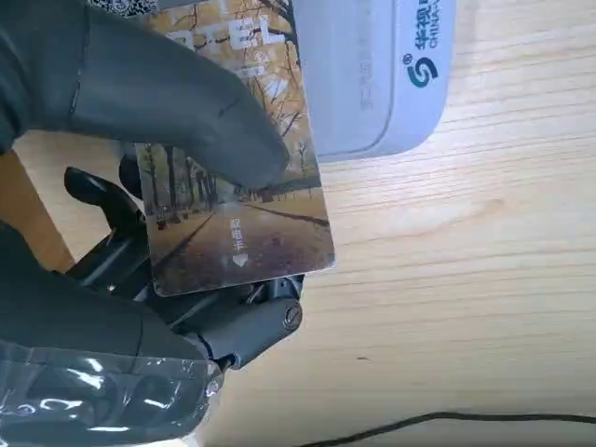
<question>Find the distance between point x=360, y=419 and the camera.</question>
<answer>The depth is 31.1 centimeters.</answer>
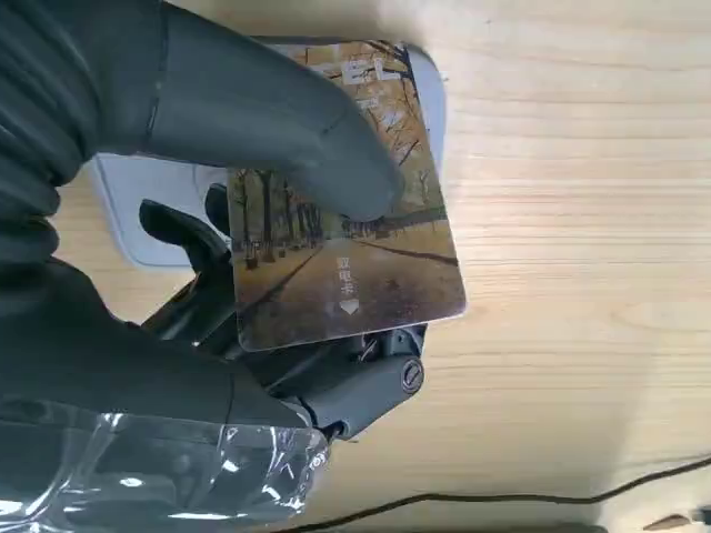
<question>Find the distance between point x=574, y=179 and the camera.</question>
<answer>The depth is 19.1 centimeters.</answer>
